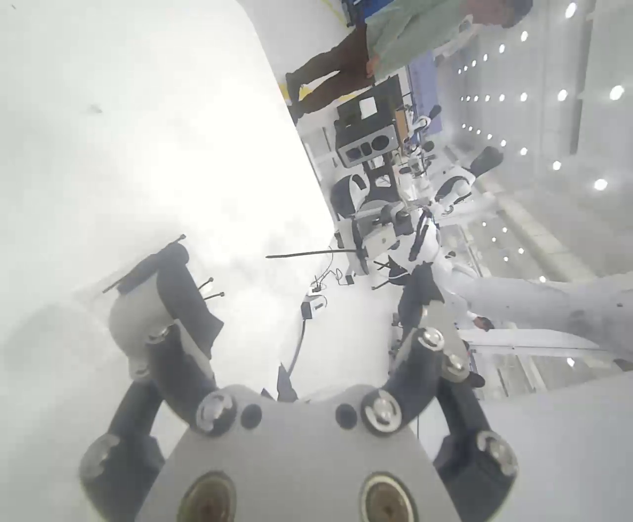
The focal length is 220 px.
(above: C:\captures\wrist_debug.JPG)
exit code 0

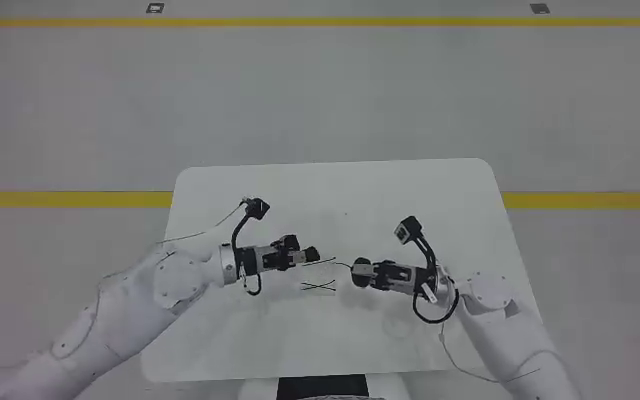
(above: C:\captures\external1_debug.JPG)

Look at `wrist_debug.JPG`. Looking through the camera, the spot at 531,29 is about 396.1 cm away.
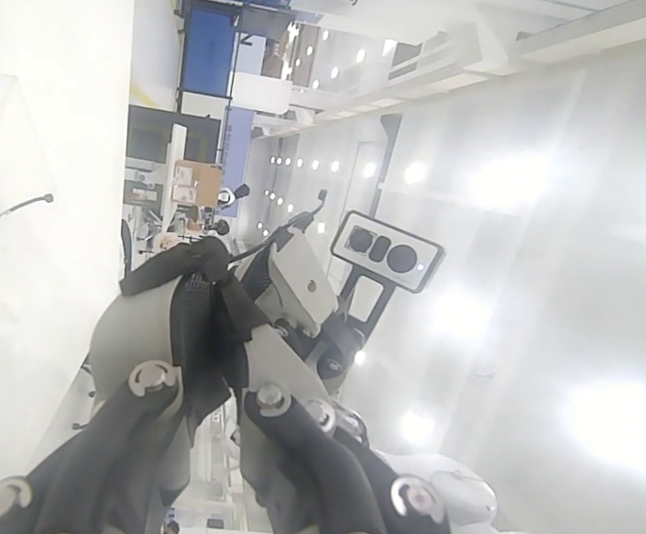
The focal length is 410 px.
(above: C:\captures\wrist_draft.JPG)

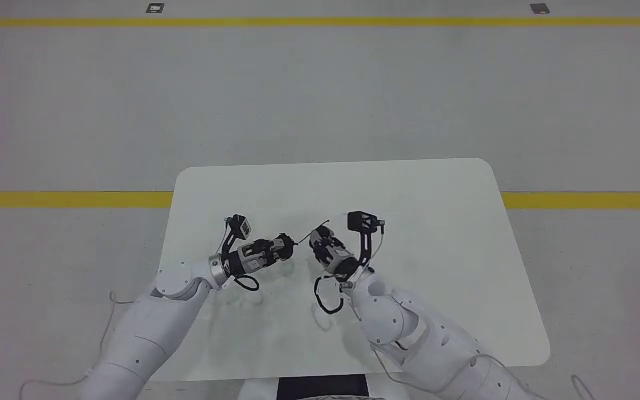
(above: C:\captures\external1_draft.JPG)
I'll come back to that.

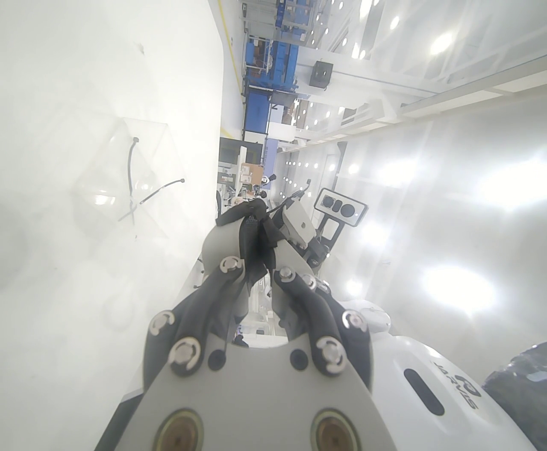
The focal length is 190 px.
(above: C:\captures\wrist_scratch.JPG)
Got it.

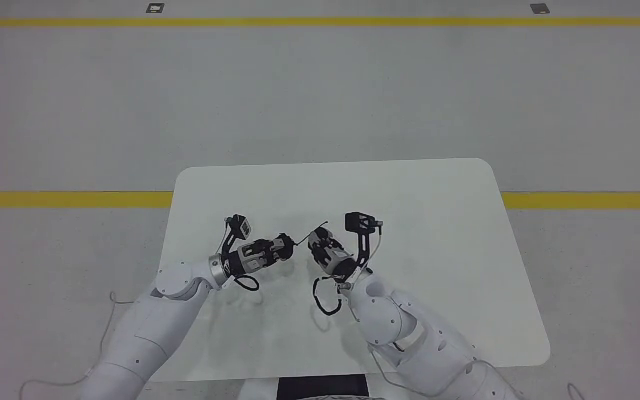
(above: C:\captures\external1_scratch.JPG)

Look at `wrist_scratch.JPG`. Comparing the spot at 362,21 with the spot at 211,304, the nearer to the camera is the spot at 211,304.
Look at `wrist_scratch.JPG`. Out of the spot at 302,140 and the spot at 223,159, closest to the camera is the spot at 223,159.
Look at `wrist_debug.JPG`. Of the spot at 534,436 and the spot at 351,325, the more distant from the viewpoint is the spot at 351,325.
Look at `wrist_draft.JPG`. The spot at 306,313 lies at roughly 18.5 cm from the camera.
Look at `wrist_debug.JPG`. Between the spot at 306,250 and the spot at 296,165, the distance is 23.3 cm.
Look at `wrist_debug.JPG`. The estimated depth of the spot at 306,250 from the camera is 56.5 cm.
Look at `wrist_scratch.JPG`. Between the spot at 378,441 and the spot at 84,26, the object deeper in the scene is the spot at 84,26.
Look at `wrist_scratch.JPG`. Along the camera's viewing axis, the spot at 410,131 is 425.9 cm out.
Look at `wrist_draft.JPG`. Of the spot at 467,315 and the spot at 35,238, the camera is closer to the spot at 35,238.
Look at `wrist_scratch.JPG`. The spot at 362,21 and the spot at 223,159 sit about 446.0 cm from each other.
